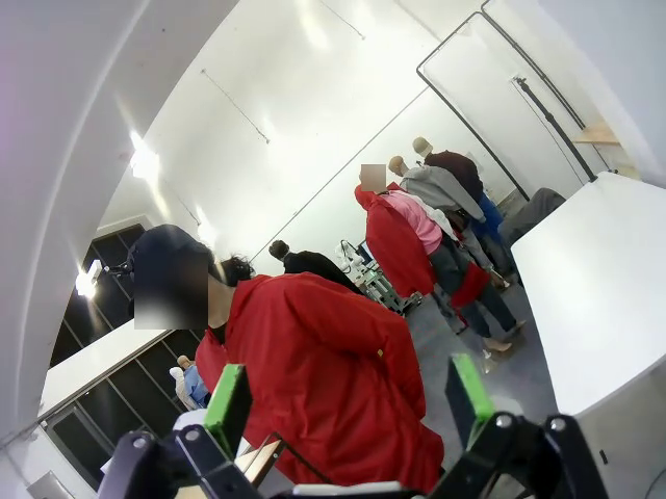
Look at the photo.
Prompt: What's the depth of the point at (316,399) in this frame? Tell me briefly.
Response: From the viewpoint of this photo, the point at (316,399) is 76.0 centimeters away.

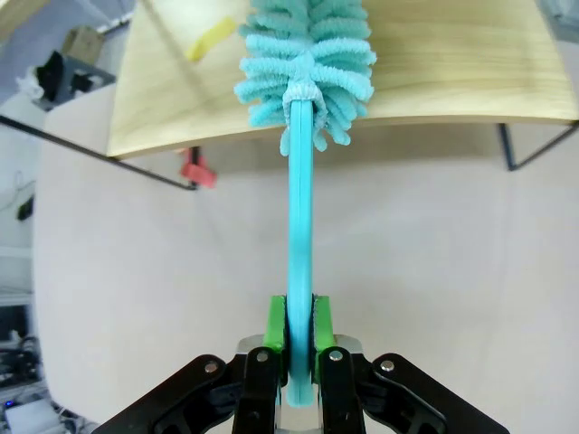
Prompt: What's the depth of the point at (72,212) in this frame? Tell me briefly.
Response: From the viewpoint of this photo, the point at (72,212) is 46.6 centimeters away.

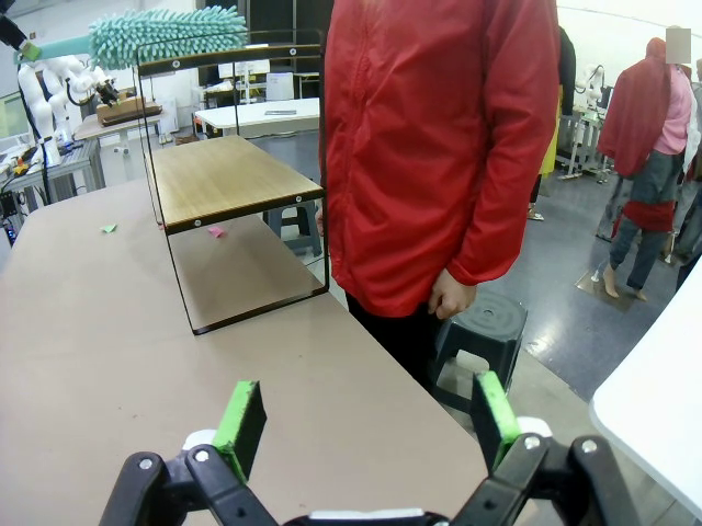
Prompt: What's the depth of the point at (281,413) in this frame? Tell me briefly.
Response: From the viewpoint of this photo, the point at (281,413) is 39.9 centimeters away.

